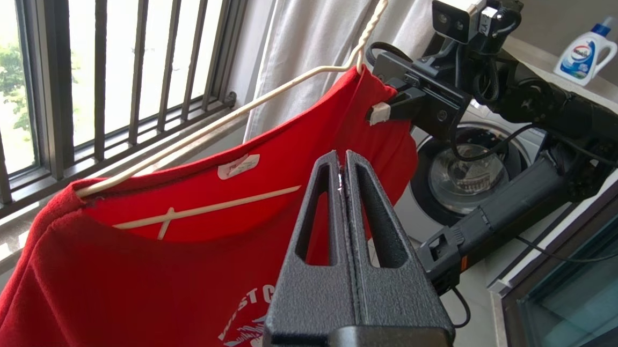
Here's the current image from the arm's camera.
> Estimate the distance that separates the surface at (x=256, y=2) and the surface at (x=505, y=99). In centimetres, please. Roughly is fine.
128 centimetres
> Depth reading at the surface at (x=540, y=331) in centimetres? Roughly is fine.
142 centimetres
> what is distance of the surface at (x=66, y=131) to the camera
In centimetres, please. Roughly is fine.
89 centimetres
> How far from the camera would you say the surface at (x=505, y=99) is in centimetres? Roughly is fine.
41 centimetres
